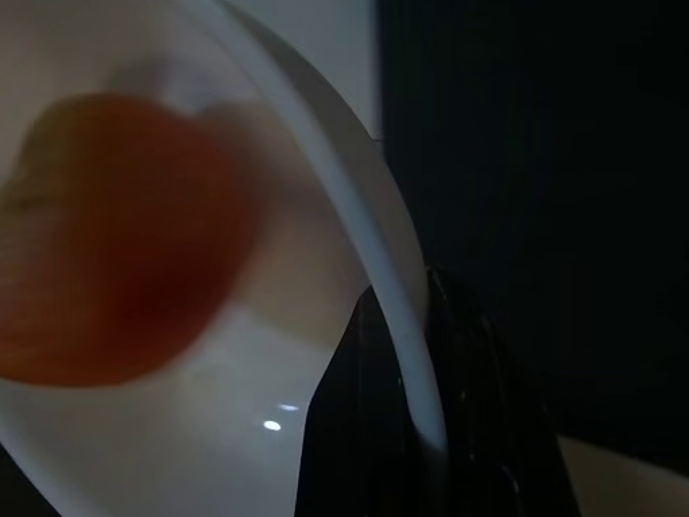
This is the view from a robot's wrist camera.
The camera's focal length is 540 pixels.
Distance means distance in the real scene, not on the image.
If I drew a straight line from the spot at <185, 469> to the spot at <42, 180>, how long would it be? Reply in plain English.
Best guess: 87 mm.
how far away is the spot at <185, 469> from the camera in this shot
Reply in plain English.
Depth: 149 mm.
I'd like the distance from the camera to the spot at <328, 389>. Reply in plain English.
That's 73 mm.
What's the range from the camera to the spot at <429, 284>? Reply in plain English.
It's about 76 mm away.
